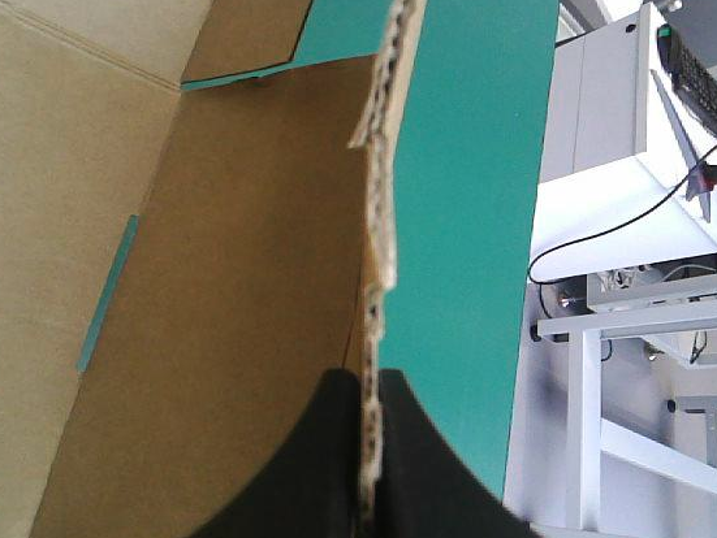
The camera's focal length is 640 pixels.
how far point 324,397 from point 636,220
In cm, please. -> 115.6cm.
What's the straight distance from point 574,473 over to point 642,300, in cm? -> 38.4cm.
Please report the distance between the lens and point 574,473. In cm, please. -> 121.0cm.
